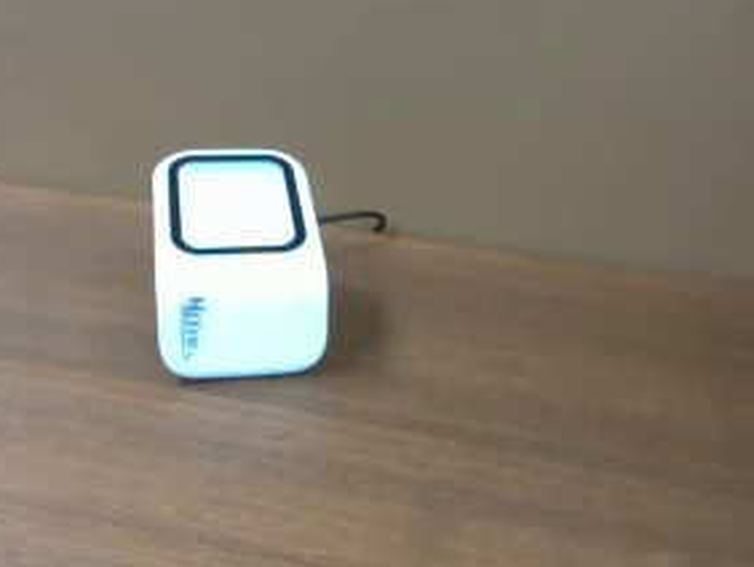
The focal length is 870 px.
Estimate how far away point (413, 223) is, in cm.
64.2
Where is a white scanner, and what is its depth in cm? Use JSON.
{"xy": [241, 263], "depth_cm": 44.8}
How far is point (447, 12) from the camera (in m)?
0.573
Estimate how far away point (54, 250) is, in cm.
59.0
